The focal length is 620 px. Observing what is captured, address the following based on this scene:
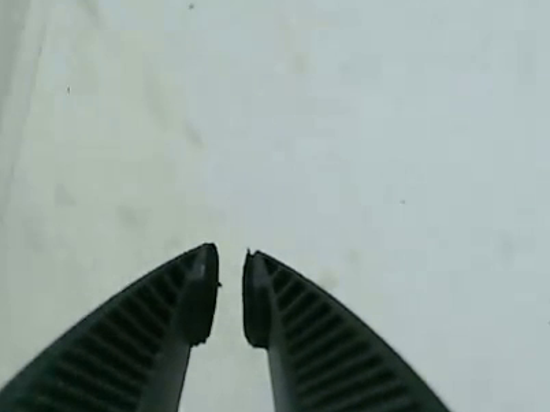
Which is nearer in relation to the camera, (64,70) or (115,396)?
(115,396)

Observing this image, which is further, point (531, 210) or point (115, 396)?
point (531, 210)

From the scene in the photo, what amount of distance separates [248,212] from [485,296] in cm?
10.3

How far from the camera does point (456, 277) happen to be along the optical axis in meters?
0.247

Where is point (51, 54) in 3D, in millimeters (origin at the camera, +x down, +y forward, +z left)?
(-52, 208, 76)

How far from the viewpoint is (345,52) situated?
0.778 ft

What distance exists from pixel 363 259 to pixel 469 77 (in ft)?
0.287

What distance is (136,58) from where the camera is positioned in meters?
0.220

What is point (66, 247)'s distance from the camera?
20.8 centimetres

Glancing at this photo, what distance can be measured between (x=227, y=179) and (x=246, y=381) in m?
0.072

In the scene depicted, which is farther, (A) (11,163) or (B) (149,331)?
(A) (11,163)

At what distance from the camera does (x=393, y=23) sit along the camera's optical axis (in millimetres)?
243

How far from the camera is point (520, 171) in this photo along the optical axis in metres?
0.259

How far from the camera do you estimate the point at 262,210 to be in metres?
0.228

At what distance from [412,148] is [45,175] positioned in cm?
13.7

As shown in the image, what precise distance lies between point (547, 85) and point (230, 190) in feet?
0.477

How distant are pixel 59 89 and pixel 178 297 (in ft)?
0.409

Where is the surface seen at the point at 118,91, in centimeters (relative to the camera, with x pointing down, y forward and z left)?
(-4.1, 21.7, 5.6)

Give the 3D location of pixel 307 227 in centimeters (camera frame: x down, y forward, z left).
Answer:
(0.8, 23.2, -1.2)

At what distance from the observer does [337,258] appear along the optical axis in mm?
235

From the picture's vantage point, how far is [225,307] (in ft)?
0.728
